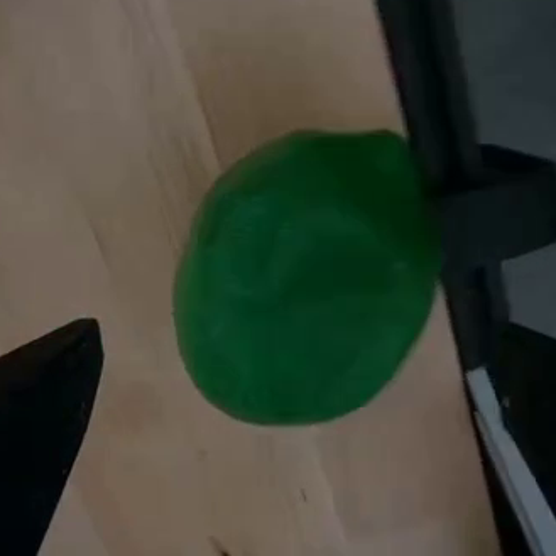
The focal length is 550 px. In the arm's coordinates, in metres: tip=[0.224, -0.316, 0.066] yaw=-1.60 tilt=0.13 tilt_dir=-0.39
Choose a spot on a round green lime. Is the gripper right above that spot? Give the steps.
Round green lime: at (310, 262)
Going straight down, the gripper lands at: (296, 321)
Offset right in the picture ≈ 0.004 m
Offset up in the picture ≈ 0.014 m
Picture right, in the arm's axes = (cos(yaw), sin(yaw)) = (cos(-1.60), sin(-1.60)) = (-0.029, -1.000)
Picture up, in the arm's axes = (-sin(yaw), cos(yaw)) = (1.000, -0.029)
Move = offset right * picture right + offset up * picture up = 0.004 * (-0.029, -1.000) + 0.014 * (1.000, -0.029) = (0.014, -0.004) m
Goal = tip + move = (0.224, -0.316) + (0.014, -0.004) = (0.238, -0.320) m
Distance to move = sqrt(0.014^2 + (-0.004)^2) = 0.015 m
Lined up (within 0.02 m)? 0.015 < 0.02, so yes
